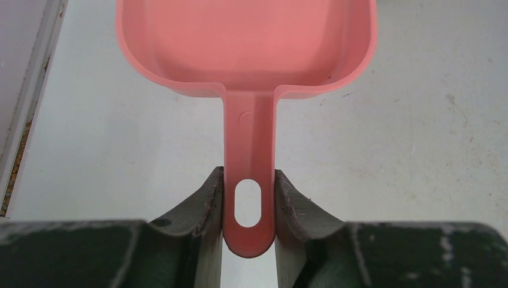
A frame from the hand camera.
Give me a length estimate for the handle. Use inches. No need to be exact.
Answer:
3 inches
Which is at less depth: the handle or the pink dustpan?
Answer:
The handle
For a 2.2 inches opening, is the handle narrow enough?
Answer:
Yes
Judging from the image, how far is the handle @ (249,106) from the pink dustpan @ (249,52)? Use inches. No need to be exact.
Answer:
2 inches
